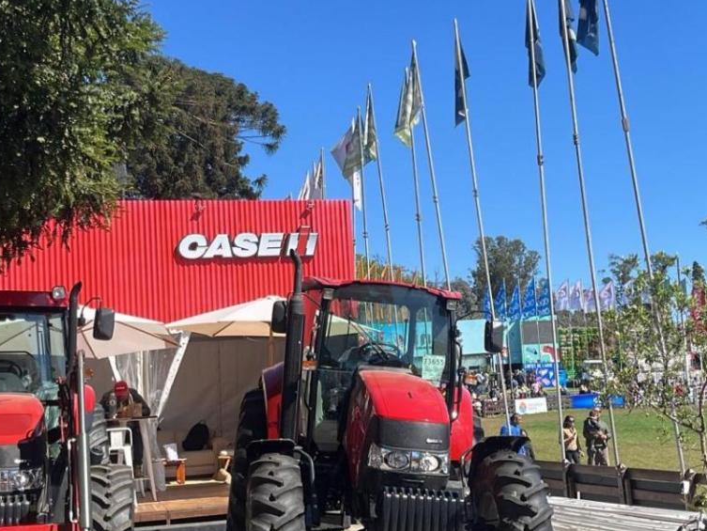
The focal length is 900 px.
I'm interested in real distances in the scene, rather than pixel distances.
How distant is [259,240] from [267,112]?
85.7 ft

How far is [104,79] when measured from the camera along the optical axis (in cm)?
781

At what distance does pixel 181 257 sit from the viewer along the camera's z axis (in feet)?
46.8

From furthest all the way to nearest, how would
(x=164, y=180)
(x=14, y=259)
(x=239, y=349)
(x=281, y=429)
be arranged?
(x=164, y=180), (x=239, y=349), (x=14, y=259), (x=281, y=429)

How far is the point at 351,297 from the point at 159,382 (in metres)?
7.03

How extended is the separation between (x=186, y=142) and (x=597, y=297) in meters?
24.5

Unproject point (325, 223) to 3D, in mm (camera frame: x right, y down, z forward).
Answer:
(-482, -708, 15093)

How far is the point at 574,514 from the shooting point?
889 centimetres

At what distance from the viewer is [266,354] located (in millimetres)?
14327

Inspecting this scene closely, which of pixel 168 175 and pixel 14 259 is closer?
pixel 14 259

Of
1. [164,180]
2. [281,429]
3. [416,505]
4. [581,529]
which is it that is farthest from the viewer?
[164,180]

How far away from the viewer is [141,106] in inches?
342

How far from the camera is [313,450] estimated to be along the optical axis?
707 centimetres

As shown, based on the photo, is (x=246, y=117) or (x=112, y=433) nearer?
(x=112, y=433)

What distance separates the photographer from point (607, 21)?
16736 mm

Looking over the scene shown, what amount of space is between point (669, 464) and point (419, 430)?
13735 mm

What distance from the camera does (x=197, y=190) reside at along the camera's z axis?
117ft

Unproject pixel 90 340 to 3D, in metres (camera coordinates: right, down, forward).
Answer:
(-3.38, 0.97, 11.27)

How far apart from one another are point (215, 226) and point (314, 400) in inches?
309

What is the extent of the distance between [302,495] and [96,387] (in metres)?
7.62

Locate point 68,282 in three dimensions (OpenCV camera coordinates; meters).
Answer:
(-4.44, 0.26, 13.62)

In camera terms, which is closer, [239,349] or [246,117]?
[239,349]

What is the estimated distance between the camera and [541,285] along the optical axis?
43.4 m
